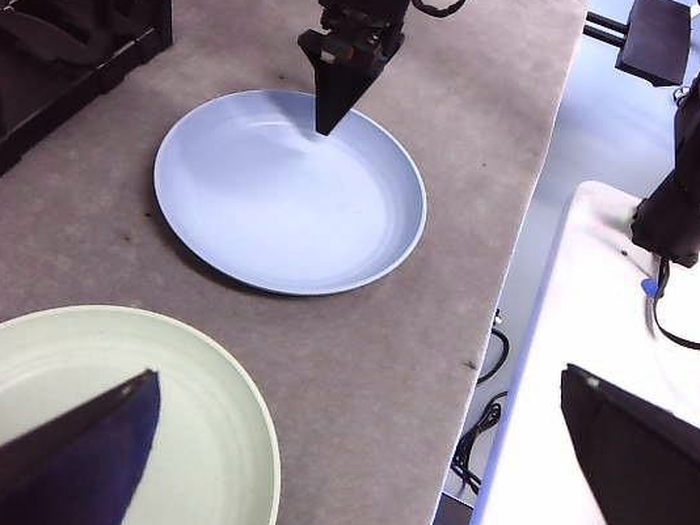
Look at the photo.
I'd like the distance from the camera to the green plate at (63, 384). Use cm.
Its depth is about 34.0 cm.
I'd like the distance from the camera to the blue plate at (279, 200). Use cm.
Its depth is about 45.6 cm.
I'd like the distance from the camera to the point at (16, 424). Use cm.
Its depth is about 32.4 cm.
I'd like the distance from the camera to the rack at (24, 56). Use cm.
Its depth is about 47.1 cm.
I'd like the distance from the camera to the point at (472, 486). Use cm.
Its depth is about 9.4 cm.
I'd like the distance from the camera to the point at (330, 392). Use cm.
Its depth is about 37.4 cm.
